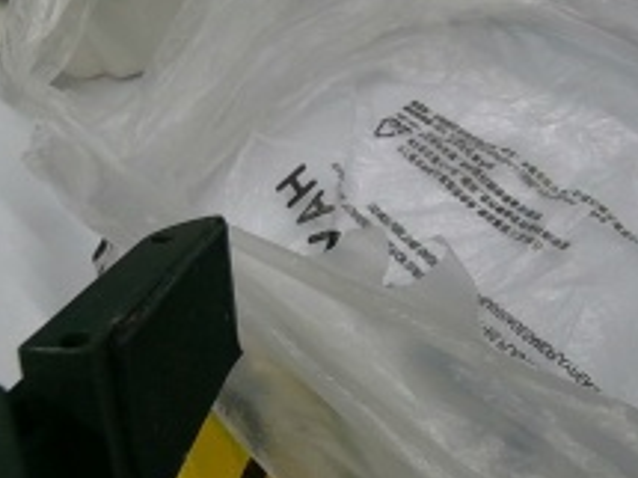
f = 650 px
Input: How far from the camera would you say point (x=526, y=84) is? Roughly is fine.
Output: around 26 cm
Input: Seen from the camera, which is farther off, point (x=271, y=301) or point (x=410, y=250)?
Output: point (x=410, y=250)
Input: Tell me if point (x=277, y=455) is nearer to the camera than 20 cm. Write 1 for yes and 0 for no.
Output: 1
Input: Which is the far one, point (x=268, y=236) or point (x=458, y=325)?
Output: point (x=268, y=236)
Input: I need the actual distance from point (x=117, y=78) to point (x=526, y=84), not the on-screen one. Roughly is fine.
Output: around 20 cm
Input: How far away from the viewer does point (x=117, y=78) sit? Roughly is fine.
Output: around 33 cm
